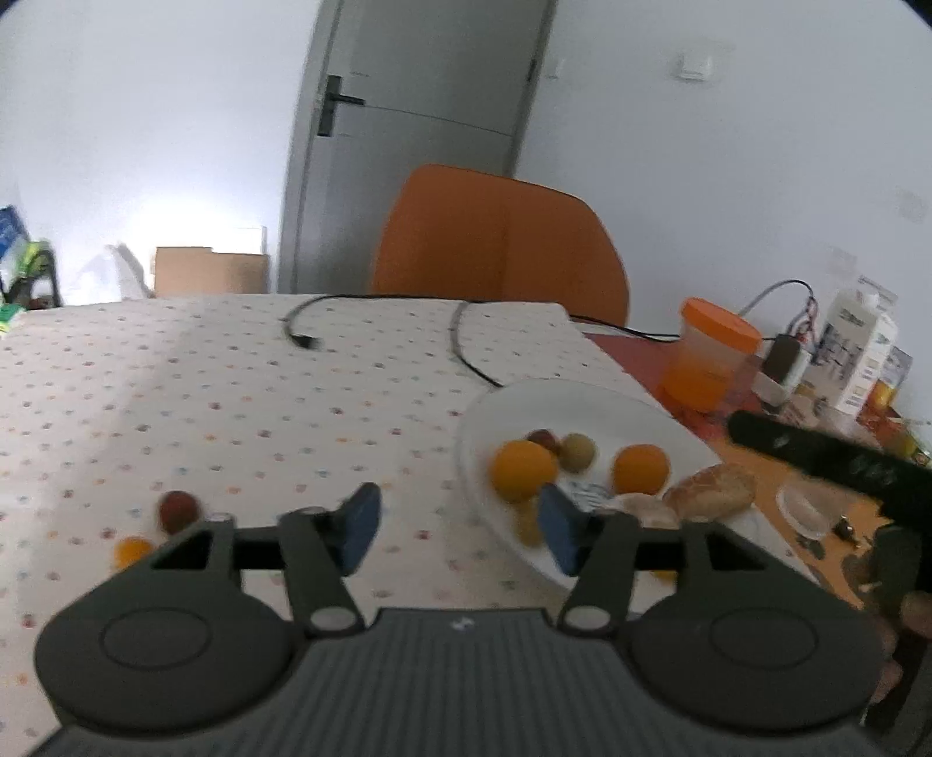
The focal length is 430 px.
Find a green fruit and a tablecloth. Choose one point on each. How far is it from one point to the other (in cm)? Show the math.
Green fruit: at (578, 449), depth ≈ 28.6 cm
Tablecloth: at (233, 396), depth ≈ 28.6 cm
Gap across the image ≈ 24.9 cm
Depth gap = 28.6 - 28.6 = 0.0 cm
Distance = √(gap across the image² + depth gap²) = √(24.9² + 0.0²) = 24.9 cm
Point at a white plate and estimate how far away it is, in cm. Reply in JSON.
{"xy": [583, 402], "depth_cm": 33.1}
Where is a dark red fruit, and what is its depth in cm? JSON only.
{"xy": [178, 507], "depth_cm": 18.0}
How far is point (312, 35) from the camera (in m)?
1.061
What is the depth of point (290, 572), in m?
0.071
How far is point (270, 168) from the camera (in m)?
1.314
